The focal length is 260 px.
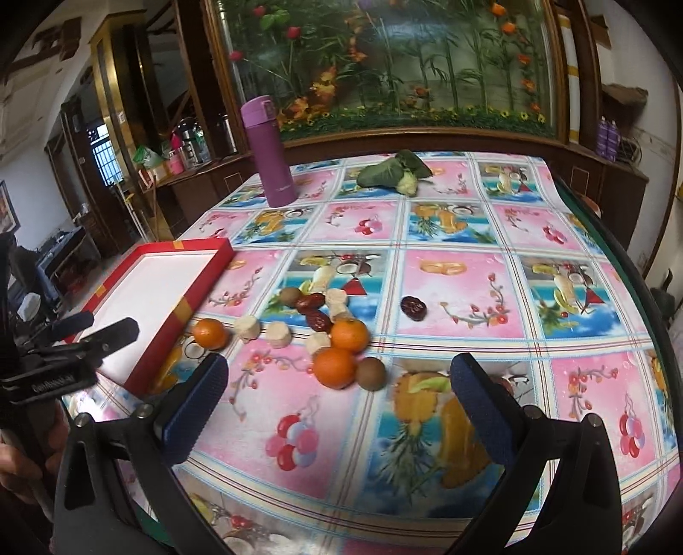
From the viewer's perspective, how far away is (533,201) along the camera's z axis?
1.181 ft

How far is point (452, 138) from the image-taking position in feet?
3.290

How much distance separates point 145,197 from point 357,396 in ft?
7.643

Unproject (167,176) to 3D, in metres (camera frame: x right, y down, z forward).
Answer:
(-1.277, -0.780, 1.543)

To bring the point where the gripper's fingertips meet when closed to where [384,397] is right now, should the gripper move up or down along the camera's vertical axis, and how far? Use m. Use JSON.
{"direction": "down", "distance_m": 0.049}

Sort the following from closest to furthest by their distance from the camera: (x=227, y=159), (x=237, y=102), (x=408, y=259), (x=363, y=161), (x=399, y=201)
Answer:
(x=408, y=259) → (x=399, y=201) → (x=363, y=161) → (x=237, y=102) → (x=227, y=159)

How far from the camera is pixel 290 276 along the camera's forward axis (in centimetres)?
31.4

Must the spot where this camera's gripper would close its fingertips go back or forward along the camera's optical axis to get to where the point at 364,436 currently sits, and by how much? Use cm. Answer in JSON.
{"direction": "forward", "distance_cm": 2.9}

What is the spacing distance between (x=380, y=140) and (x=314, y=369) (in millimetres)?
1208

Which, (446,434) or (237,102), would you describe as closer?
(446,434)

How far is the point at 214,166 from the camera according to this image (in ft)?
4.369

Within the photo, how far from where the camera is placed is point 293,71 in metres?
1.026

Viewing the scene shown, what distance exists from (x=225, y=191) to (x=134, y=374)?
147.0cm

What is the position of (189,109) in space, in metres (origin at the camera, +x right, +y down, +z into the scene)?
(-1.121, -1.295, 1.431)

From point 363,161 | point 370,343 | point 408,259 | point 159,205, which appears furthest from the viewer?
point 159,205

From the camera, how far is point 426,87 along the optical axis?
3.128 feet

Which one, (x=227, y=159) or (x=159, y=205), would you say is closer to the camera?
(x=227, y=159)

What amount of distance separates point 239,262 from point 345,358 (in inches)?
9.70

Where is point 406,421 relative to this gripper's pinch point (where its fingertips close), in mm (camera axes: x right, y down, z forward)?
(47, 61, 31)

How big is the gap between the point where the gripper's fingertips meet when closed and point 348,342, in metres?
0.073

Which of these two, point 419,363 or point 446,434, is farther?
point 419,363

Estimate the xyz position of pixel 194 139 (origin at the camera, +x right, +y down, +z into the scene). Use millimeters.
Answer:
(-1008, -993, 1436)

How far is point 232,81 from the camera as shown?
107.9 cm

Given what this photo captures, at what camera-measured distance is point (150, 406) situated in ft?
0.203

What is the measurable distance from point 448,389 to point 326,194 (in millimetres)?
425

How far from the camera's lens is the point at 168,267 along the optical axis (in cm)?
37.9

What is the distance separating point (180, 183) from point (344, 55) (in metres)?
1.252
